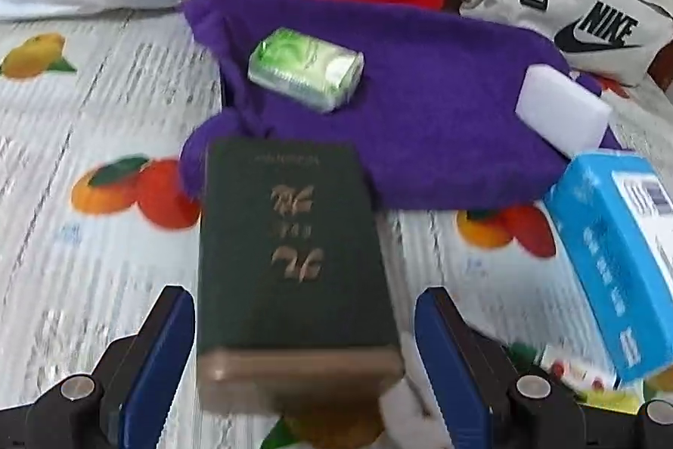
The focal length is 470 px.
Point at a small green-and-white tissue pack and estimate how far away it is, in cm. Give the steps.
Position in the image: (305, 61)
Endpoints: (252, 51), (357, 88)
Apparent span = √((357 - 252)² + (88 - 51)²) = 111 px
True span ≈ 8.3 cm
Distance = focal length · true span / apparent span = 470 · 8.3 / 111 = 35.1 cm
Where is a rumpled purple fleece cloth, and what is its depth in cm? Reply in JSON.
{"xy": [419, 122], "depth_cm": 35.2}
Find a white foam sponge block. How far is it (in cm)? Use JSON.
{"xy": [562, 107], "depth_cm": 33.6}
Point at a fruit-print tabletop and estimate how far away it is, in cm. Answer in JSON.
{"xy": [10, 228], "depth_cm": 23.1}
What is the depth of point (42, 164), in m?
0.27
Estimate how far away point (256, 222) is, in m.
0.20
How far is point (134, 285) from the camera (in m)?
0.23
